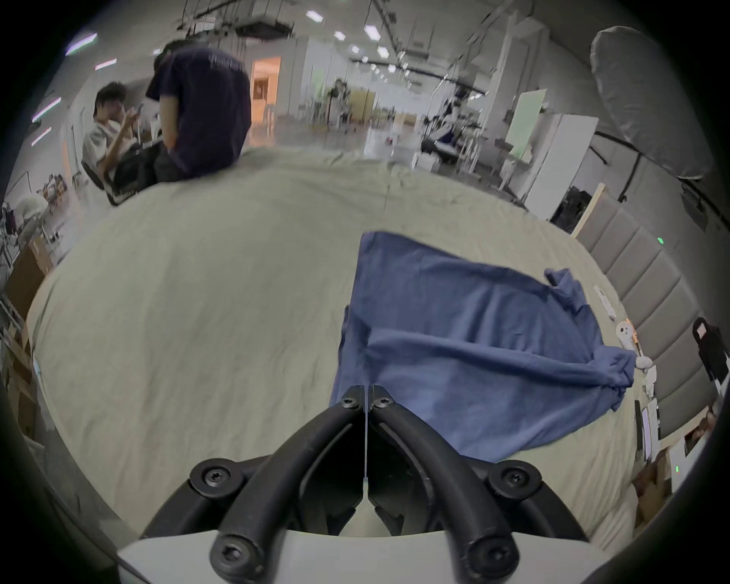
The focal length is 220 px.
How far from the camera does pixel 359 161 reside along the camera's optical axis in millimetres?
703

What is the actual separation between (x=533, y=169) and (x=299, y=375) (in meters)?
4.046

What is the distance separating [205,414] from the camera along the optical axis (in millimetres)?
140

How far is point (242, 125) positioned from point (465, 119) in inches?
152.10

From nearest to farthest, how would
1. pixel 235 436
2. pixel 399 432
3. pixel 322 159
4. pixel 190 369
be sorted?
pixel 399 432 → pixel 235 436 → pixel 190 369 → pixel 322 159

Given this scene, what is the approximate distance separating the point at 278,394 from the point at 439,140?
4308mm

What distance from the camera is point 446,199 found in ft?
1.916

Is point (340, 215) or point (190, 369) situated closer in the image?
point (190, 369)

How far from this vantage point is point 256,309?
22.8cm

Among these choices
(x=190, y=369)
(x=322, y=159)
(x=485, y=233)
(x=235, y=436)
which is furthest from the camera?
(x=322, y=159)

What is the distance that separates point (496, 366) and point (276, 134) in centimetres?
515.5

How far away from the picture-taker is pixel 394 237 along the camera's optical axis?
1.202 feet

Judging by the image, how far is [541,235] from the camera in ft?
2.071

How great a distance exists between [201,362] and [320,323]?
0.449 ft

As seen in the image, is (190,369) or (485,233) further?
(485,233)

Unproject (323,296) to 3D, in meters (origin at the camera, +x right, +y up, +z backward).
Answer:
(-0.051, -0.005, -0.259)

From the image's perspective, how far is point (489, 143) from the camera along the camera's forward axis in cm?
300.7

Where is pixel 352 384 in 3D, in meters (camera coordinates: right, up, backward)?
(-0.012, -0.086, -0.192)

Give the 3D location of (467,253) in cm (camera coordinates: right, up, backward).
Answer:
(20.3, 8.0, -39.7)

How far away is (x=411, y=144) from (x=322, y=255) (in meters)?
4.978

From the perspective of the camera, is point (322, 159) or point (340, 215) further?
point (322, 159)

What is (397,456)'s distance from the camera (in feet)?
0.219

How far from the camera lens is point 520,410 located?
19.0 cm
